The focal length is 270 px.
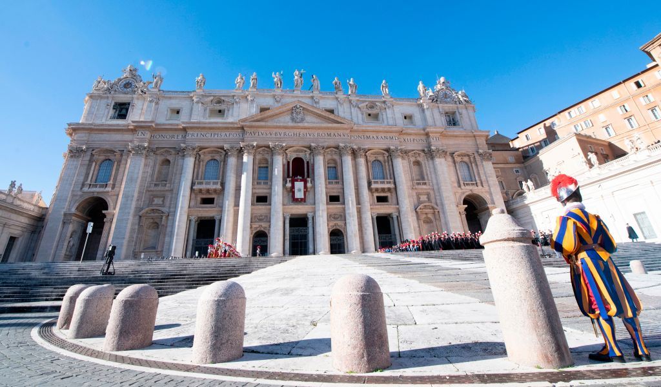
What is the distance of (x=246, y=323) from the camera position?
197 inches

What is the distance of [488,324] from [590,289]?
62.0 inches

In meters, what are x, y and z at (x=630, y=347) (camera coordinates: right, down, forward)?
(3.27, 1.67, 2.94)

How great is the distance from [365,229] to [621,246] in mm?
16219

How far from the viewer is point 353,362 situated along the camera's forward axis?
276 centimetres

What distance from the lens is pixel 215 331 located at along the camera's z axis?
11.1 feet

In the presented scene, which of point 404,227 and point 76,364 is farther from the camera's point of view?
point 404,227

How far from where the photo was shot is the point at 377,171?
27938mm

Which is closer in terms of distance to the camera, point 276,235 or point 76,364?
point 76,364

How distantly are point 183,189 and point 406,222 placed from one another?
20392mm

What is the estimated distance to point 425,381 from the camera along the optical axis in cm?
250

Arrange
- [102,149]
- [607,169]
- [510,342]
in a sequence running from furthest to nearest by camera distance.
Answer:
1. [102,149]
2. [607,169]
3. [510,342]

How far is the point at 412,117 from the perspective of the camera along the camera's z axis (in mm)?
31562

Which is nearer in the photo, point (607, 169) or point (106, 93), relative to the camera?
point (607, 169)

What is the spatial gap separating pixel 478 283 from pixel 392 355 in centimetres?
494

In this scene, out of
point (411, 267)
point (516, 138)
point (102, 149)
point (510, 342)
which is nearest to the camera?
point (510, 342)

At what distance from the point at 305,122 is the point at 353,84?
8.59 metres

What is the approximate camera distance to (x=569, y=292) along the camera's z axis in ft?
18.0

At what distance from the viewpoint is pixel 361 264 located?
12164 millimetres

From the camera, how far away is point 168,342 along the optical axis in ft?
13.9

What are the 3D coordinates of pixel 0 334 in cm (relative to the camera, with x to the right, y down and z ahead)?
(-673, 287, 550)

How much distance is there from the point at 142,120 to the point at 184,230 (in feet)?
39.4

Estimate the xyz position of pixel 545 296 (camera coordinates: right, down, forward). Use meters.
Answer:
(2.15, 1.03, 2.70)
